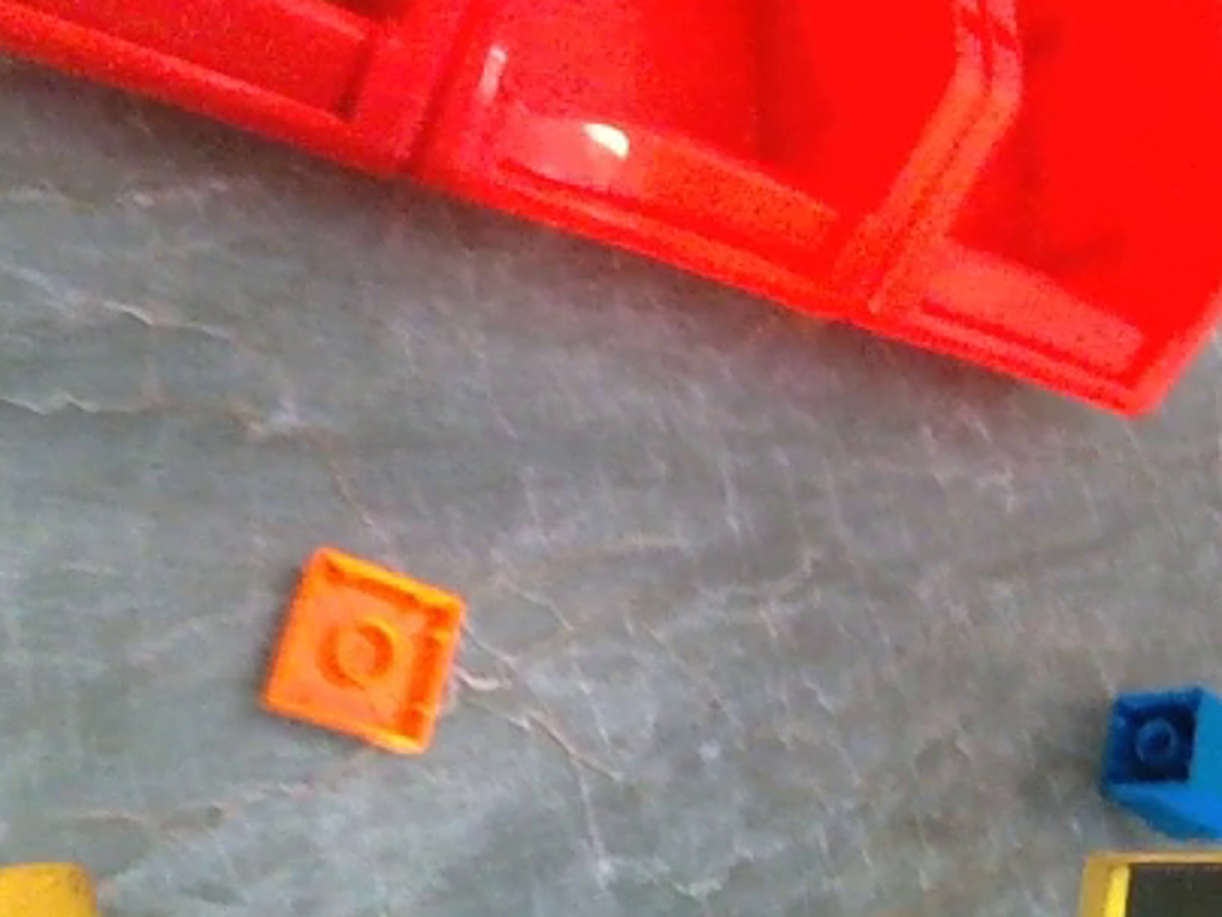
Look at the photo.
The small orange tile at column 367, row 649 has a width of 0.035 m.
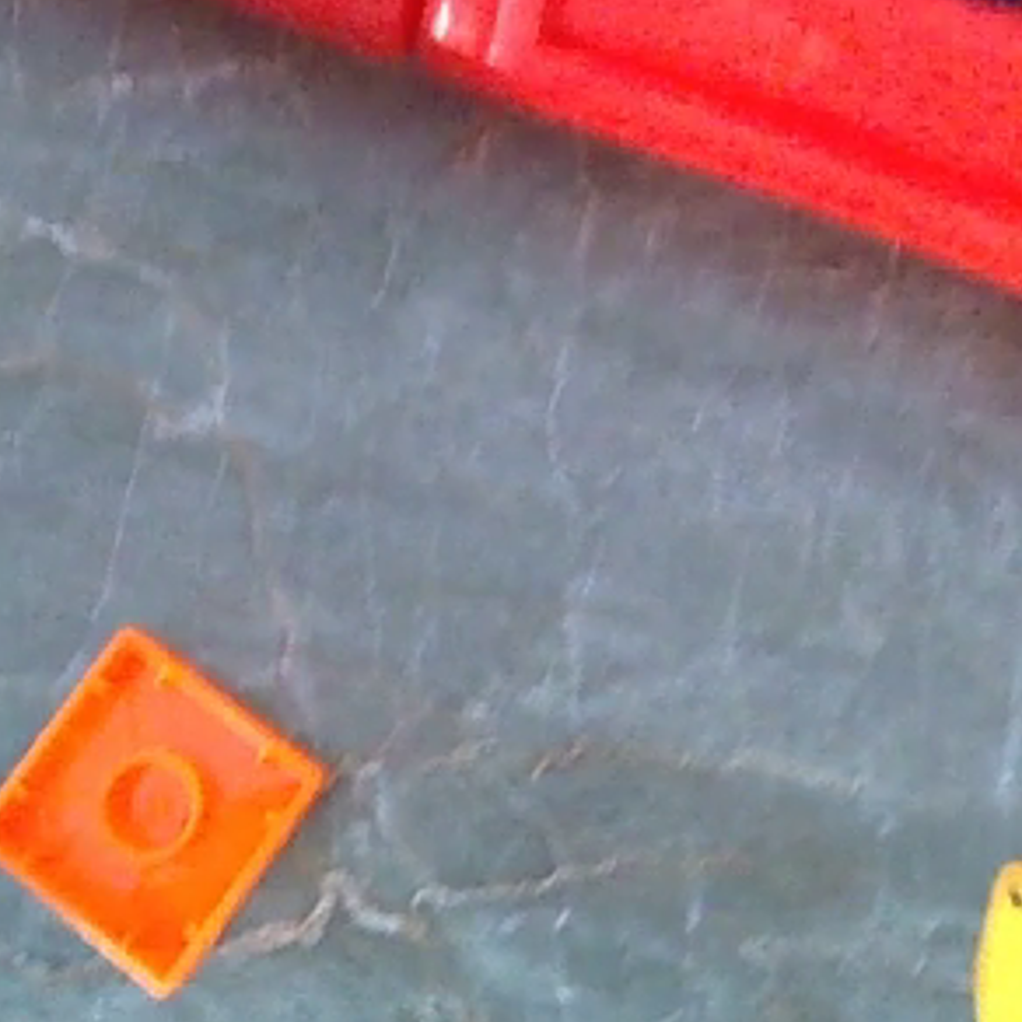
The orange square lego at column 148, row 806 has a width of 0.033 m.
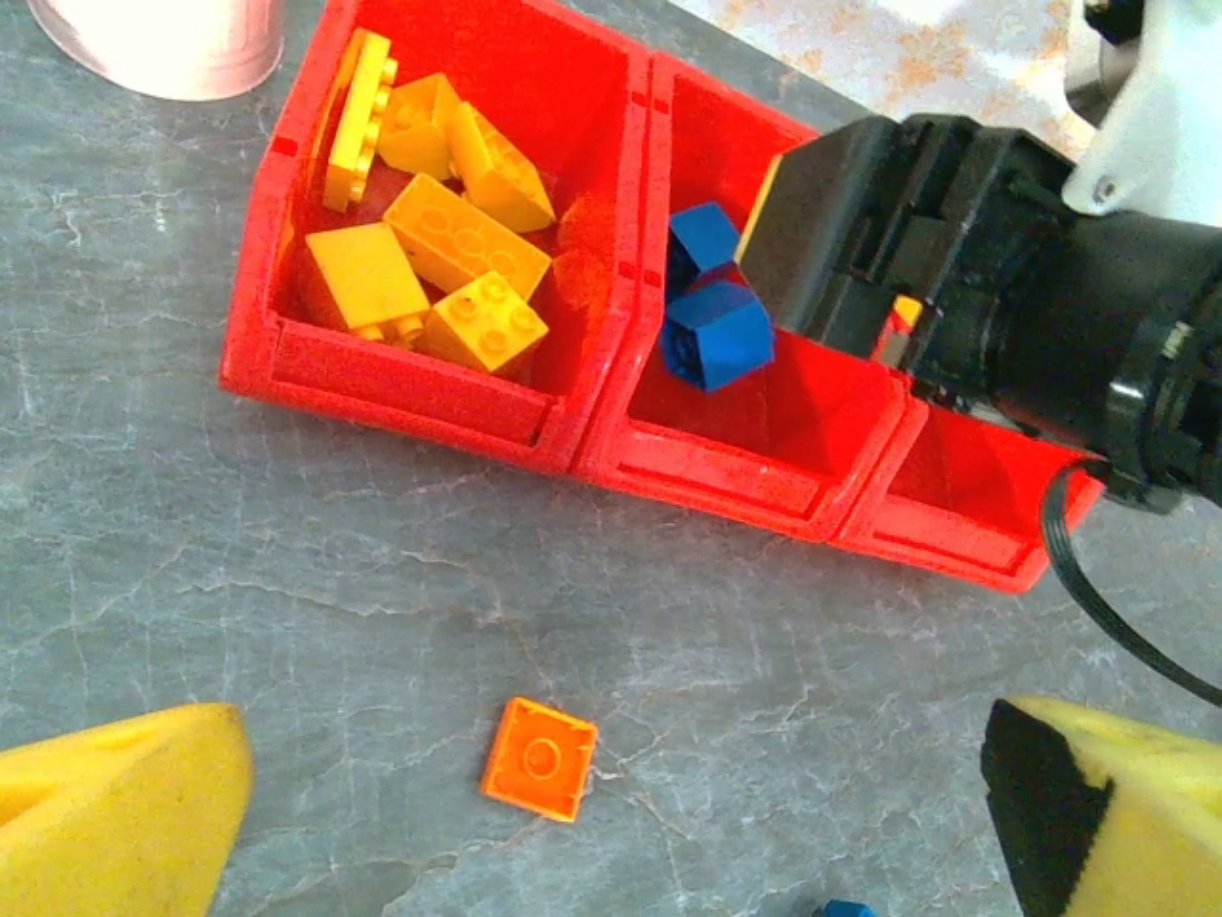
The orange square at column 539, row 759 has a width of 0.035 m.
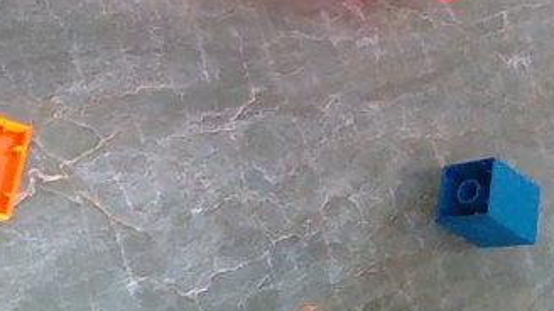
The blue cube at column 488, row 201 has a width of 0.050 m.
